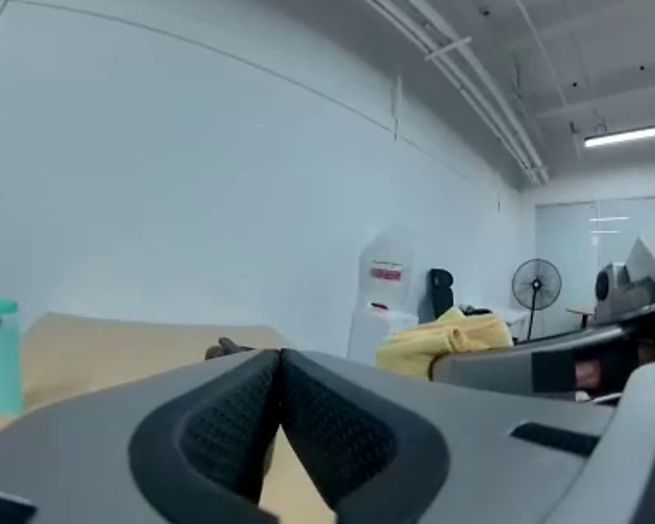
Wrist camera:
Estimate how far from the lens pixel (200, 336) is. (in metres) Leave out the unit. 1.005
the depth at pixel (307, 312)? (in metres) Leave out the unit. 1.553
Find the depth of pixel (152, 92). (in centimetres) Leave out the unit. 89.8
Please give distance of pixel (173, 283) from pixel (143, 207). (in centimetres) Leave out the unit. 37.3
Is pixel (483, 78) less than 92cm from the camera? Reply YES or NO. NO
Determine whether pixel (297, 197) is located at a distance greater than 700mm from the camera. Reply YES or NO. YES
